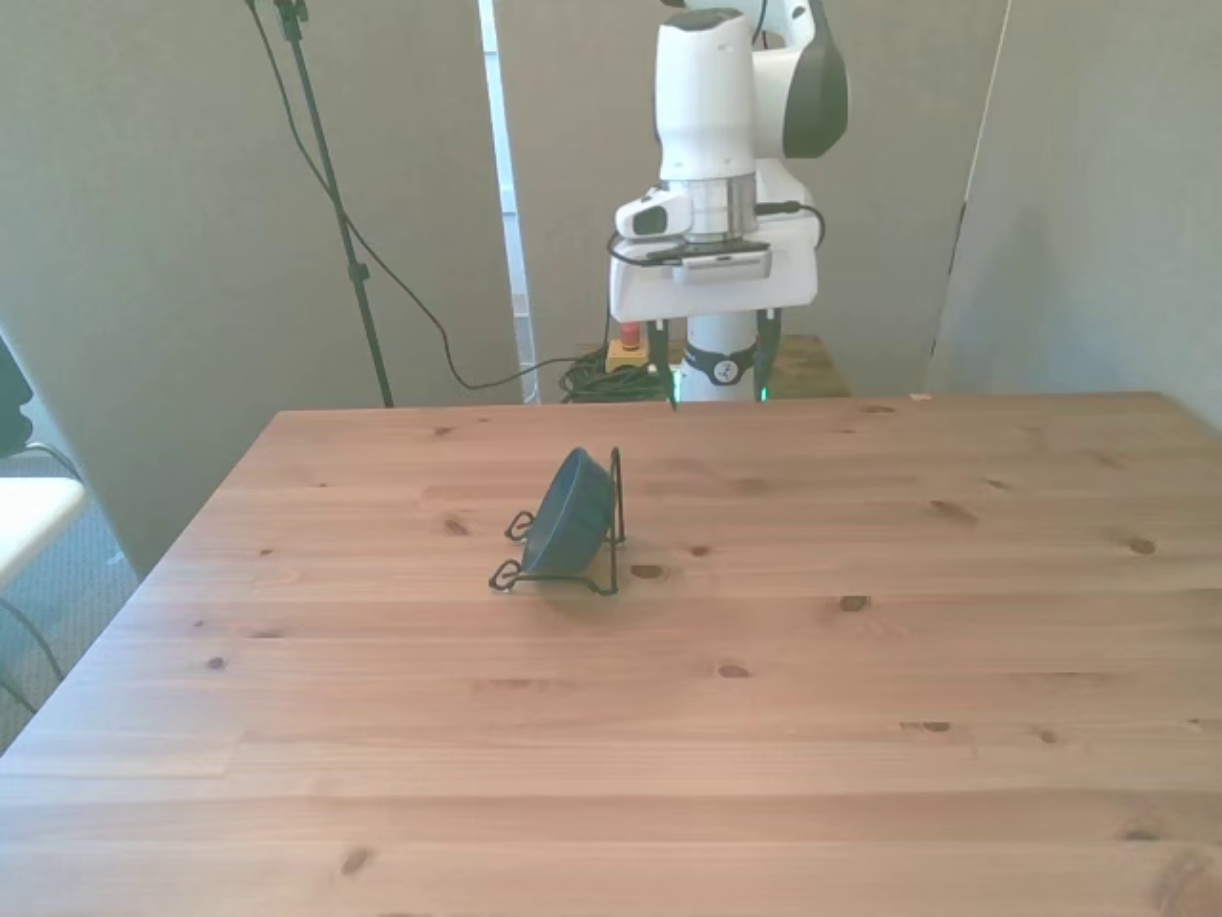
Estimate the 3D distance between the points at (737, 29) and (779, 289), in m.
0.219
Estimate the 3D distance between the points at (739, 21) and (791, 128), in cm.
11.3
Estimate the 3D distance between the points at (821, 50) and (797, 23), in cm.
7.9
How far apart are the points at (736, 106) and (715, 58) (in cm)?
4.0
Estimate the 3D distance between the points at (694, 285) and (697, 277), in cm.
0.8
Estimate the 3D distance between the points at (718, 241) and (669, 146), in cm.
9.3
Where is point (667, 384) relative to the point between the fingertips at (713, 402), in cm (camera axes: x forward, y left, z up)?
-2.1, 4.9, 1.6
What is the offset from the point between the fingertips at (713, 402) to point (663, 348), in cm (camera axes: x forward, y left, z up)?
-3.7, 5.4, 4.9
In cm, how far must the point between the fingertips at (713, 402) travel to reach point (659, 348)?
8.4
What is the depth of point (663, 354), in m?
0.733
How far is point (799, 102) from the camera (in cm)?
66.8
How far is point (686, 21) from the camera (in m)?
0.599
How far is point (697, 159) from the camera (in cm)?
63.2
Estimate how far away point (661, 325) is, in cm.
72.0
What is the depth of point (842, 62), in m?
0.671
